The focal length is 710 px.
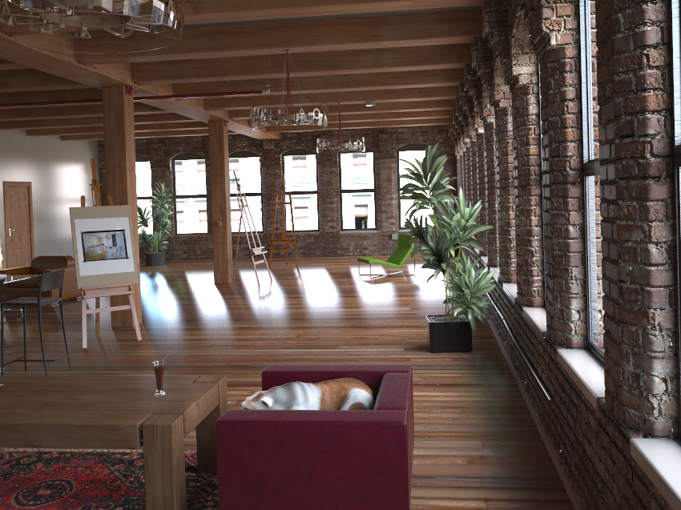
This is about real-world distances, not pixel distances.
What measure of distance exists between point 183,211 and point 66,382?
581 inches

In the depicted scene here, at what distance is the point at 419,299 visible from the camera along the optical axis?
1074cm

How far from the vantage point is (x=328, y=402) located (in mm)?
3735

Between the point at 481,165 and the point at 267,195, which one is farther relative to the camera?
the point at 267,195

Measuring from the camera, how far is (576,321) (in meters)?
4.02

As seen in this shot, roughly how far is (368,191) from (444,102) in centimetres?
553

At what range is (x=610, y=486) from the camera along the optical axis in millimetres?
2945

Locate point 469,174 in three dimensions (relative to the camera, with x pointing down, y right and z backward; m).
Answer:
(-1.46, 2.32, -12.72)

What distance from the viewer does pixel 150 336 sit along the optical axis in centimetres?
847

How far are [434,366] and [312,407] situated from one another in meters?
3.10

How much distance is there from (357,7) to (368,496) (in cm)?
395

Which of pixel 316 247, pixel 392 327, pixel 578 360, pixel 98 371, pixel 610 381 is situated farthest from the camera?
pixel 316 247

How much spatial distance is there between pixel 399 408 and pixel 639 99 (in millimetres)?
1719

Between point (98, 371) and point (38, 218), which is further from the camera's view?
point (38, 218)

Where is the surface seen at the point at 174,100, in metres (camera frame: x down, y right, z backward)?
(-2.29, -2.46, -10.37)

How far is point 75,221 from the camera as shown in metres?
8.12

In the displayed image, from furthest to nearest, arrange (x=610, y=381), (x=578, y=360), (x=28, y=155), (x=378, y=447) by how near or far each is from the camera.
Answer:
(x=28, y=155) > (x=578, y=360) > (x=378, y=447) > (x=610, y=381)

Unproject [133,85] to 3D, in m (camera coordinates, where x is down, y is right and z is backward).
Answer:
(-2.16, -2.63, -8.91)

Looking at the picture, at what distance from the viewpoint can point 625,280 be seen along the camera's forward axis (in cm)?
265

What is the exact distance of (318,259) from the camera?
1790 centimetres

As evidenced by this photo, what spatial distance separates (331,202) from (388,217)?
151cm

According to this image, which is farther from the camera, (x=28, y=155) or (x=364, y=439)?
(x=28, y=155)

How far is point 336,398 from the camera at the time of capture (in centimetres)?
376
